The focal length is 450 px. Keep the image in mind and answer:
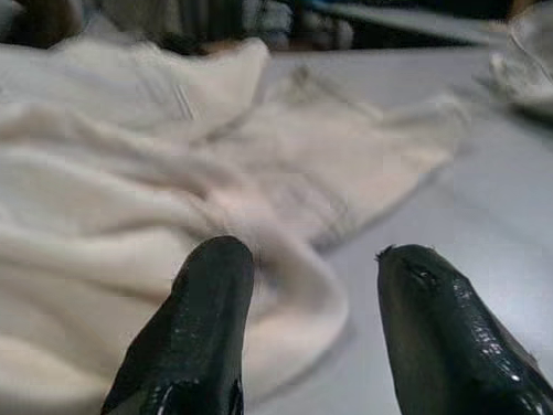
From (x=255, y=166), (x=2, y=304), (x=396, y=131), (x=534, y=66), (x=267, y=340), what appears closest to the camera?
(x=2, y=304)

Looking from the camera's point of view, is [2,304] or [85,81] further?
[85,81]

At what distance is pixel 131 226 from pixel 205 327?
143mm

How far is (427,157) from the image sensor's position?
39.1 cm

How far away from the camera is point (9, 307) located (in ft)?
0.518

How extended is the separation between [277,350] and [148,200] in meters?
0.089

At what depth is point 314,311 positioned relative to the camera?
0.683ft

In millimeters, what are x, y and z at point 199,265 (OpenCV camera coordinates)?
(-14, 11, 81)

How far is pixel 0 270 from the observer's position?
156 millimetres

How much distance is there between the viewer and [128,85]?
0.353 metres

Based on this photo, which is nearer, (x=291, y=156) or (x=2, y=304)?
(x=2, y=304)

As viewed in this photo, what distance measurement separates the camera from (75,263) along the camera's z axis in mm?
172

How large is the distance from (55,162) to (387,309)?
0.159 meters

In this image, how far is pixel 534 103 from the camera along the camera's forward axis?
0.494 m

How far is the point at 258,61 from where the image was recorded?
0.526 metres

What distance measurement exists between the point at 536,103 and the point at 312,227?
374mm

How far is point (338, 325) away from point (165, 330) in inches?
5.82

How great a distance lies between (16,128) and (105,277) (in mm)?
76

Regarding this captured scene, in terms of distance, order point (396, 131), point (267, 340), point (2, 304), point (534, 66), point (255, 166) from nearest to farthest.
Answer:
point (2, 304)
point (267, 340)
point (255, 166)
point (396, 131)
point (534, 66)

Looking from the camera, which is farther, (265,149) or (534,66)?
(534,66)

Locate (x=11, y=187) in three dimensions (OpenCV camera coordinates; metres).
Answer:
(-0.108, -0.008, 0.183)

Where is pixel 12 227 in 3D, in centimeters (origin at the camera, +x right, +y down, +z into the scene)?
(-9.4, 0.7, 15.8)

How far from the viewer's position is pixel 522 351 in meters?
0.067
